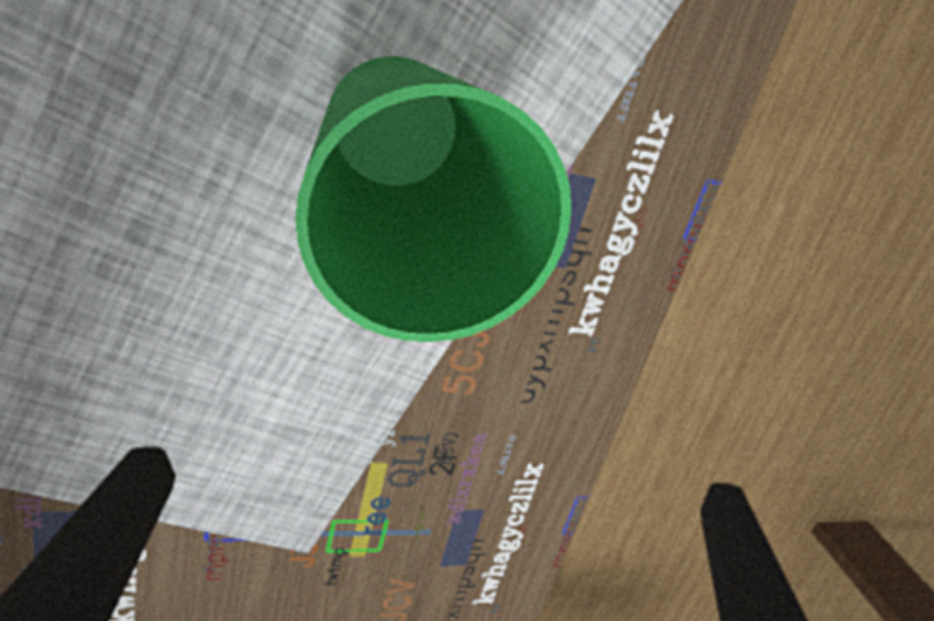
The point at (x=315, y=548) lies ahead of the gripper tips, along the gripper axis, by 128 mm.
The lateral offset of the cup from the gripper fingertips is 26 mm left.
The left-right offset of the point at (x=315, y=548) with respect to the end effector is 106 mm left.
